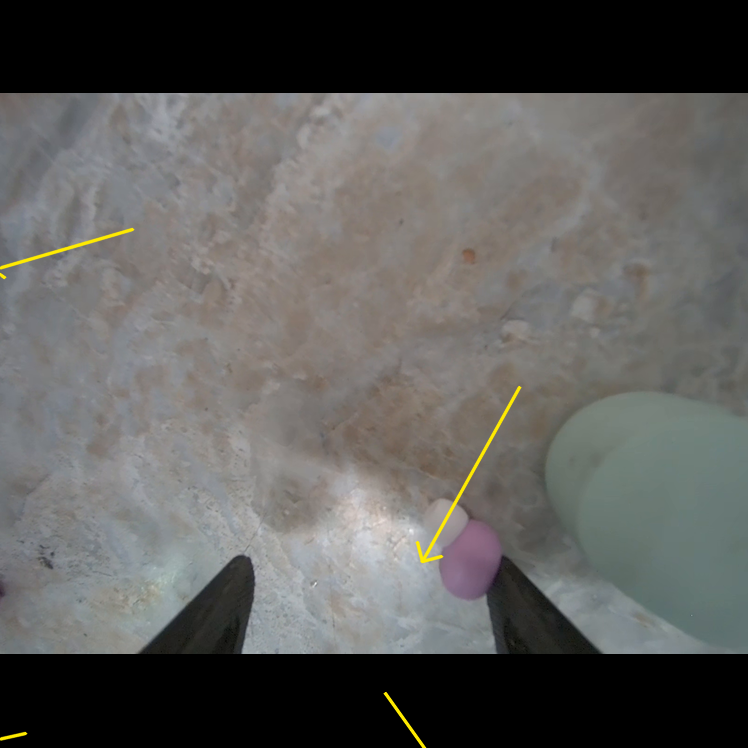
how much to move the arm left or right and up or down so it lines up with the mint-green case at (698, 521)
right by 6.7 centimeters, up by 3.7 centimeters
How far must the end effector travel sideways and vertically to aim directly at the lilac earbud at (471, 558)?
right by 2.9 centimeters, up by 0.9 centimeters
